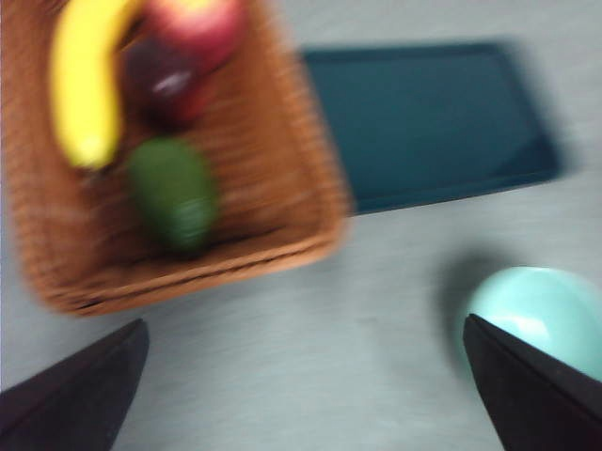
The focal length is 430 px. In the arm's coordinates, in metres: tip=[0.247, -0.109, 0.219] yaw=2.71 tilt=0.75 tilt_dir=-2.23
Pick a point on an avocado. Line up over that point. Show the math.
Avocado: at (174, 193)
Where the gripper would land: (252, 365)
Offset right in the image ≈ -0.059 m
Offset up in the image ≈ 0.101 m
Image right, in the arm's axes = (cos(yaw), sin(yaw)) = (cos(2.71), sin(2.71)) = (-0.908, 0.418)
Image up, in the arm's axes = (-sin(yaw), cos(yaw)) = (-0.418, -0.908)
Move = offset right × image right + offset up × image up = -0.059 × (-0.908, 0.418) + 0.101 × (-0.418, -0.908) = (0.011, -0.116) m
Target = tip + move = (0.247, -0.109) + (0.011, -0.116) = (0.258, -0.225) m
Distance to move = √(0.011² + (-0.116)²) = 0.117 m
Lined up to begin with (within 0.02 m)? 0.117 ≥ 0.02, so no
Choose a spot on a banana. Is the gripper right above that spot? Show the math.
Banana: at (86, 79)
Where the gripper would land: (252, 365)
Offset right in the image ≈ -0.123 m
Offset up in the image ≈ 0.178 m
Image right, in the arm's axes = (cos(yaw), sin(yaw)) = (cos(2.71), sin(2.71)) = (-0.908, 0.418)
Image up, in the arm's axes = (-sin(yaw), cos(yaw)) = (-0.418, -0.908)
Move = offset right × image right + offset up × image up = -0.123 × (-0.908, 0.418) + 0.178 × (-0.418, -0.908) = (0.037, -0.213) m
Target = tip + move = (0.247, -0.109) + (0.037, -0.213) = (0.284, -0.322) m
Distance to move = √(0.037² + (-0.213)²) = 0.216 m
Lined up (within 0.02 m)? 0.216 ≥ 0.02, so no
